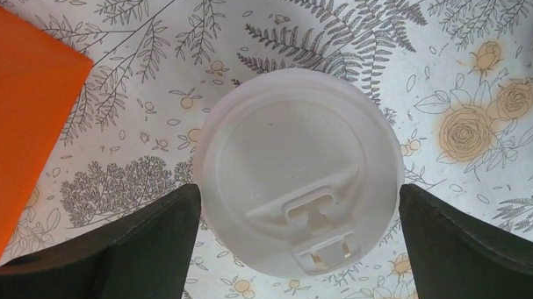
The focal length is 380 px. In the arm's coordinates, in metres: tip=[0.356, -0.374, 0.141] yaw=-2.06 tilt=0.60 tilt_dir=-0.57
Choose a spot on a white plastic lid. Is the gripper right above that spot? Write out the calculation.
White plastic lid: pixel (298, 170)
Spot straight below the gripper: (301, 187)
Gap right in the image ≈ -0.002 m
Gap up in the image ≈ 0.007 m
Image right, in the arm's axes = (cos(yaw), sin(yaw)) = (cos(-2.06), sin(-2.06)) = (-0.470, -0.883)
Image up, in the arm's axes = (-sin(yaw), cos(yaw)) = (0.883, -0.470)
Move = gap right * image right + gap up * image up = -0.002 * (-0.470, -0.883) + 0.007 * (0.883, -0.470) = (0.007, -0.002) m
Target = tip + move = (0.356, -0.374) + (0.007, -0.002) = (0.363, -0.376) m
Distance to move = sqrt(0.007^2 + (-0.002)^2) = 0.007 m
Lined up (within 0.02 m)? 0.007 < 0.02, so yes
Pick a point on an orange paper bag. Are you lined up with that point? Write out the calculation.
Orange paper bag: pixel (9, 74)
Spot straight below the gripper: (301, 187)
Gap right in the image ≈ -0.139 m
Gap up in the image ≈ 0.039 m
Image right, in the arm's axes = (cos(yaw), sin(yaw)) = (cos(-2.06), sin(-2.06)) = (-0.470, -0.883)
Image up, in the arm's axes = (-sin(yaw), cos(yaw)) = (0.883, -0.470)
Move = gap right * image right + gap up * image up = -0.139 * (-0.470, -0.883) + 0.039 * (0.883, -0.470) = (0.100, 0.104) m
Target = tip + move = (0.356, -0.374) + (0.100, 0.104) = (0.456, -0.270) m
Distance to move = sqrt(0.100^2 + 0.104^2) = 0.144 m
Lined up (within 0.02 m)? 0.144 >= 0.02, so no
